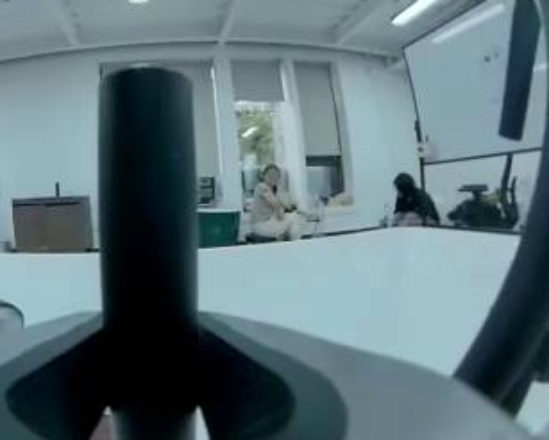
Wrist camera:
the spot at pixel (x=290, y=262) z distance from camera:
0.829 meters.
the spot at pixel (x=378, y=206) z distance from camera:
4.070 meters.
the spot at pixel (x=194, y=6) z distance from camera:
2.364 meters.
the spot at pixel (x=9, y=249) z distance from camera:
2.089 meters.
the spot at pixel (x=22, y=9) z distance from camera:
1.379 meters.
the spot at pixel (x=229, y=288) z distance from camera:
0.772 meters.
